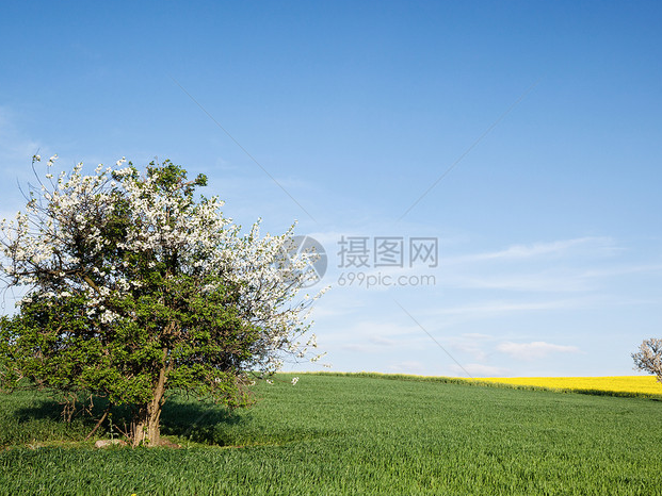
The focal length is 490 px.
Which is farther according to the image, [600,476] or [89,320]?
[89,320]

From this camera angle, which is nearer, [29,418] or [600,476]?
[600,476]

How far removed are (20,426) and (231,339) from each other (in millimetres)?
9087

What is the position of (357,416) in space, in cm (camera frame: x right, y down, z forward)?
(144, 899, 2582)

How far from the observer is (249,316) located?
15860 millimetres

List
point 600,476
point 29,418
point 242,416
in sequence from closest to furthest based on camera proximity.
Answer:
point 600,476, point 29,418, point 242,416

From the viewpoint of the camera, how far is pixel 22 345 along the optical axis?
14311 mm

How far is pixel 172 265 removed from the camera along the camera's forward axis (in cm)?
1554

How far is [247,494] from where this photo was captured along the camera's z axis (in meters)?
8.67

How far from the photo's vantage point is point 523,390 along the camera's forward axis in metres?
64.9

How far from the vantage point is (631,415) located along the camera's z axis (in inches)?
1296

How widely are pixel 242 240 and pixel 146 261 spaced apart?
9.47 feet

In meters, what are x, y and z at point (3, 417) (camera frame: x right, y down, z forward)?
(-12.54, 6.57, 19.44)

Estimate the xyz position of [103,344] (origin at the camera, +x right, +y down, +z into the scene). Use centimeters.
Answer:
(-664, 285, 1475)

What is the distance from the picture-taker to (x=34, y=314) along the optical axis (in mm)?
14972

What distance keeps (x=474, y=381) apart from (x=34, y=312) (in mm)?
68932

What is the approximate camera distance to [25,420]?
762 inches

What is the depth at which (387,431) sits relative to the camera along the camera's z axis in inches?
786

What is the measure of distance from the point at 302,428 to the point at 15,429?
10.3 meters

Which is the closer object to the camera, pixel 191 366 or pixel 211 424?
pixel 191 366

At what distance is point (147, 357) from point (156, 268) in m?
2.69

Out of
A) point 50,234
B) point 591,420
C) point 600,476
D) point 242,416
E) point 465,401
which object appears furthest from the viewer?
point 465,401

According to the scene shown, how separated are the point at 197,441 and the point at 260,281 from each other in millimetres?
8150
